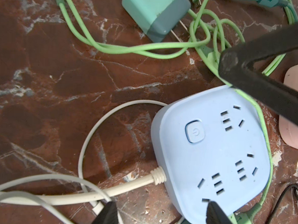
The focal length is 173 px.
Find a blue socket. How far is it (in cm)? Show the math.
Position in the image: (210, 151)
Opposite edges: (195, 94), (234, 211)
Size in the image = √((234 - 195)² + (211 - 94)²) = 123 px
Real size ≈ 9.8 cm
Depth = focal length · real size / size in the image = 173 · 9.8 / 123 = 13.8 cm
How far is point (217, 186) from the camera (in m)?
0.14
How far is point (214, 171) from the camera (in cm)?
14.1
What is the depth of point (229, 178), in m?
0.14
